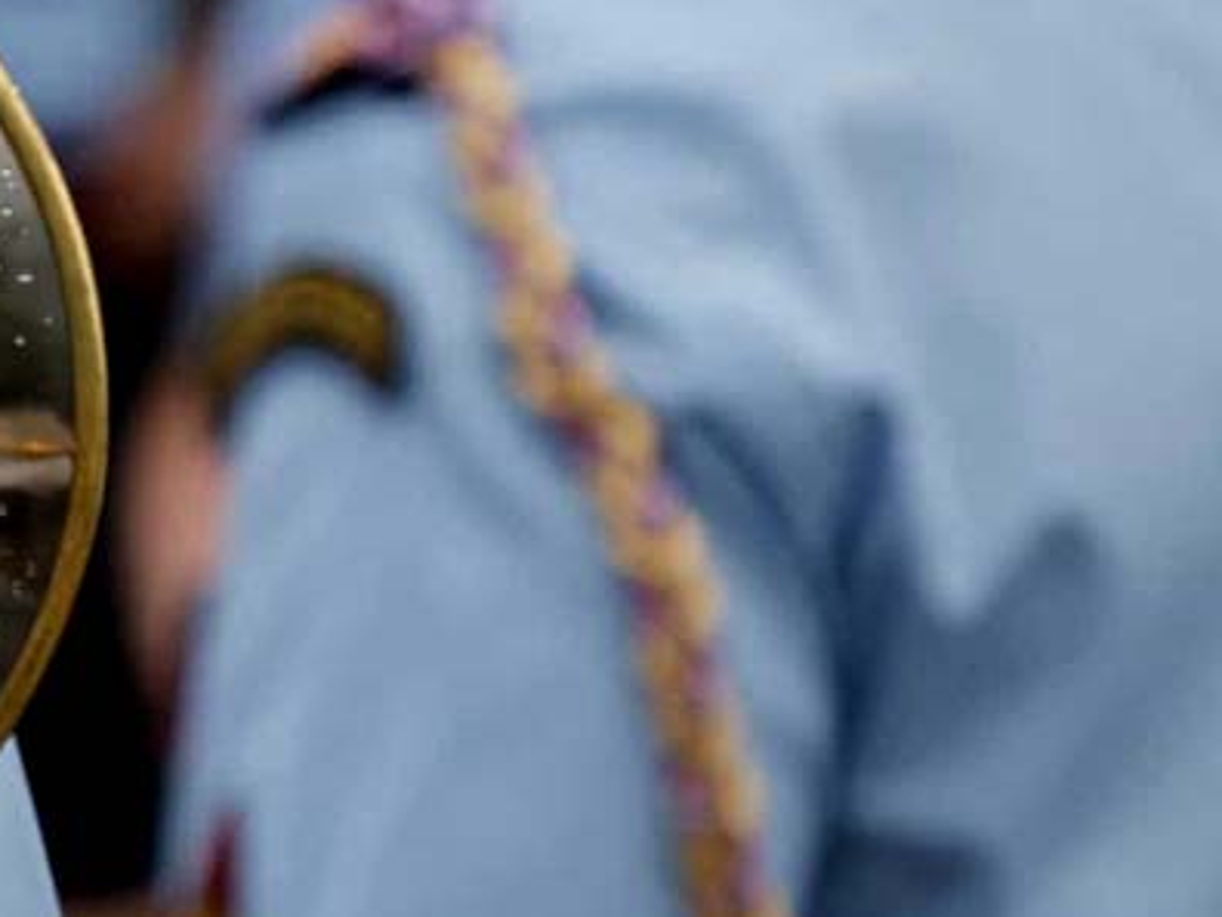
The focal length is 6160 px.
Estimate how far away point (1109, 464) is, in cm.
126.4
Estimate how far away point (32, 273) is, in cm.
95.7
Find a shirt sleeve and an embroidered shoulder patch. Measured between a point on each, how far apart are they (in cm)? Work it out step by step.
Shirt sleeve: at (458, 804), depth ~ 130.5 cm
Embroidered shoulder patch: at (300, 325), depth ~ 135.9 cm
Difference in the image plane ~ 10.6 cm
Depth difference = 135.9 - 130.5 = 5.4 cm
Total distance = sqrt(difference in the image plane**2 + depth difference**2) = sqrt(10.6**2 + 5.4**2) = 11.9 cm
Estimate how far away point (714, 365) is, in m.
1.274
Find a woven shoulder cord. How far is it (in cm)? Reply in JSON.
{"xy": [658, 597], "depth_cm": 128.2}
